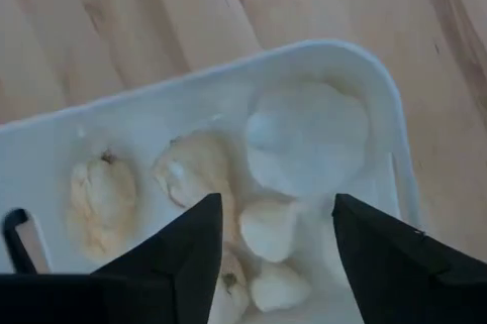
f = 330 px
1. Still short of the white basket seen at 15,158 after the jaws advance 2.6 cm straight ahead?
Yes.
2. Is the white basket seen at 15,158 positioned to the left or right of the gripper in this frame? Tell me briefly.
The lateral correction needed for the white basket seen at 15,158 is to the left.
